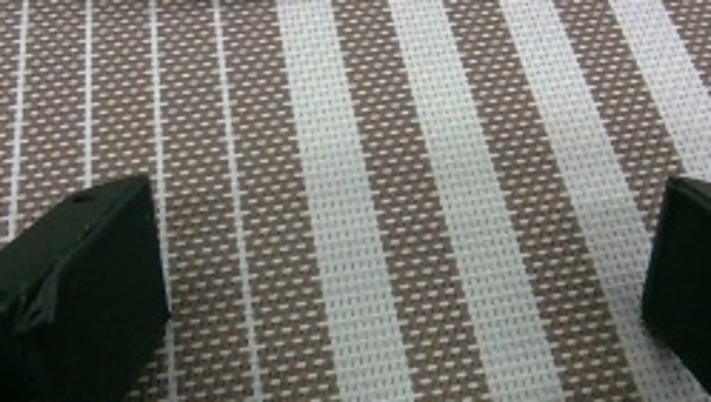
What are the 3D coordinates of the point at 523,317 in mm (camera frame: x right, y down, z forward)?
(28, 19, 101)

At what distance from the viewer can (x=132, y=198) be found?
0.281 ft

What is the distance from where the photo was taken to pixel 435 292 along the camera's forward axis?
103 millimetres

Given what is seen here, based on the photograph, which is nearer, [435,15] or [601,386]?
[601,386]

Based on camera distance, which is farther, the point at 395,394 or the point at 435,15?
the point at 435,15

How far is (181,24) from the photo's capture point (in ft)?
0.431

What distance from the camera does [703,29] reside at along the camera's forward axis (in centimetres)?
12.9

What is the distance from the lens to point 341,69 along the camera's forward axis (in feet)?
0.411

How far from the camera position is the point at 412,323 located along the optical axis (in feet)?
0.331

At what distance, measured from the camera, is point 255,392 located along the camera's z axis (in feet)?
0.316

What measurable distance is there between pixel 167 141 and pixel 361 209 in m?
0.039

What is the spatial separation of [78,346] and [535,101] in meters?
0.091

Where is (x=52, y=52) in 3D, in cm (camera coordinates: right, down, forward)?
(-6.1, -3.0, 12.8)

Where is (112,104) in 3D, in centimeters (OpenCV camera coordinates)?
(-4.7, -1.9, 12.2)

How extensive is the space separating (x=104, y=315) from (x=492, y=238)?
64 mm

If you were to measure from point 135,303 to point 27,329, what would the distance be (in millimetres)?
23

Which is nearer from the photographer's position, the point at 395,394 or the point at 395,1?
the point at 395,394

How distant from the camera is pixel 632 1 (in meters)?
0.133

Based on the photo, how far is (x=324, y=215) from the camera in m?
0.111

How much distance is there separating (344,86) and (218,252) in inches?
1.62

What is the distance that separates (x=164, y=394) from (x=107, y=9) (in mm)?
83
